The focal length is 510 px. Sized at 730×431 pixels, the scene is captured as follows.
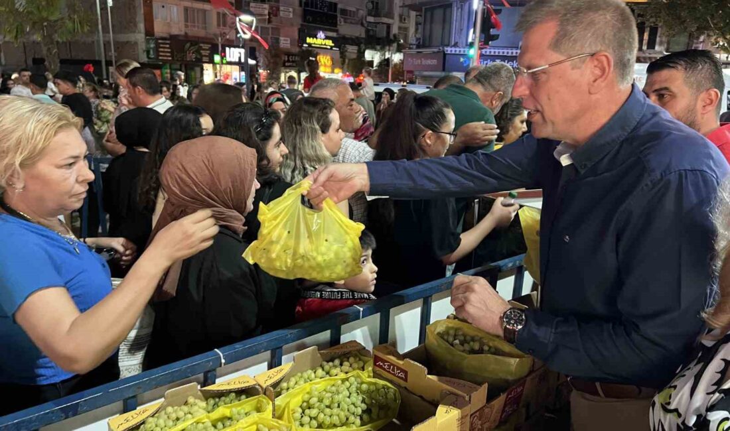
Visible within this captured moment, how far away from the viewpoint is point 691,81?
9.51ft

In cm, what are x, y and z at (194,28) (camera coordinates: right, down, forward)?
(-1121, -1234, 3328)

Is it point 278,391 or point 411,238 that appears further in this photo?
point 411,238

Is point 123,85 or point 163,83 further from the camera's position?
point 163,83

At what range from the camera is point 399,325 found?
7.37 feet

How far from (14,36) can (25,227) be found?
67.7ft

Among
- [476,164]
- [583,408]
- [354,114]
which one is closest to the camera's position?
[583,408]

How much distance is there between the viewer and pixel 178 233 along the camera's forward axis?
1560mm

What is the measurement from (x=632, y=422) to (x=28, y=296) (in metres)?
1.81

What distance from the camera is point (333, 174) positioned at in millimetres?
1958

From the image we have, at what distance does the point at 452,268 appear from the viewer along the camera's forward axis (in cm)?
333

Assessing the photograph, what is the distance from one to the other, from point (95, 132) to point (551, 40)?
18.7 feet

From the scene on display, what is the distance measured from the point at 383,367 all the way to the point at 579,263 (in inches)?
29.9

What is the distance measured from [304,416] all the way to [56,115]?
1291 mm

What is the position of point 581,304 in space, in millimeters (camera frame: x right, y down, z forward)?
(643, 266, 1505)

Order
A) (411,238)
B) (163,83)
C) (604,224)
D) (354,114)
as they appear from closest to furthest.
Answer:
(604,224) < (411,238) < (354,114) < (163,83)

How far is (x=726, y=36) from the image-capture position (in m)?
13.6

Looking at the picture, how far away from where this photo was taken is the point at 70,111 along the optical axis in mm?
1823

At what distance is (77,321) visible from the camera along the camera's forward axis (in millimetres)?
1390

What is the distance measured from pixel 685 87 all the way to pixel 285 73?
117 feet

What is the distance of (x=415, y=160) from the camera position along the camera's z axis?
206 centimetres

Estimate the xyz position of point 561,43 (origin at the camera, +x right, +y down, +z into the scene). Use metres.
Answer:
(0.56, -0.49, 1.43)

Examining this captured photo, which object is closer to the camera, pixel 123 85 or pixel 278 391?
pixel 278 391
